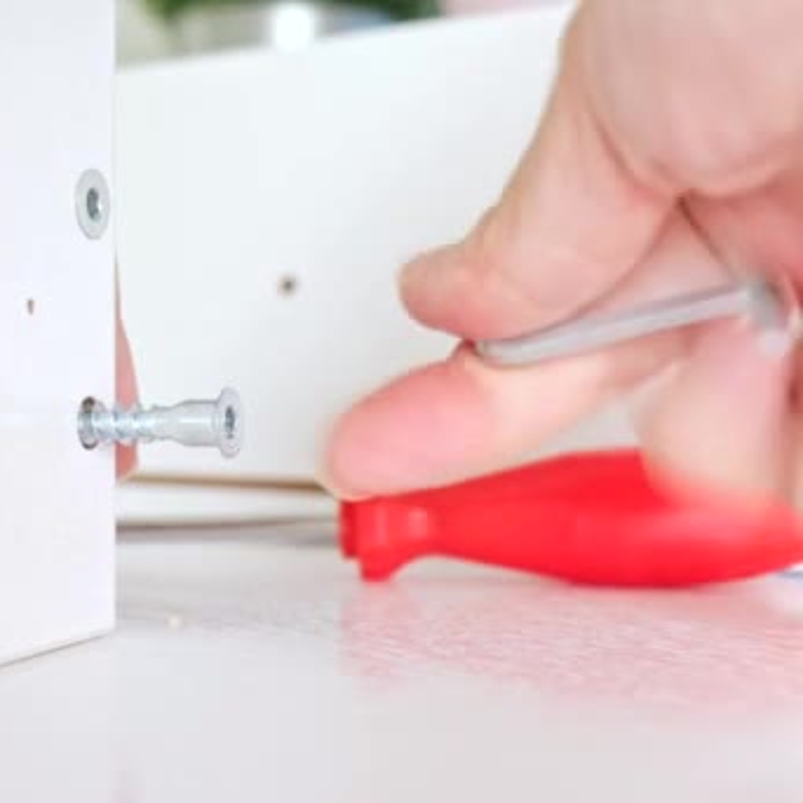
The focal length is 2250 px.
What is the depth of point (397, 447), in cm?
47.2
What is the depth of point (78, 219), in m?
0.459
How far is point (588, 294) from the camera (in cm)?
45.5
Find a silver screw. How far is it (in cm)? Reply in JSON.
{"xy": [165, 423], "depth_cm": 45.2}
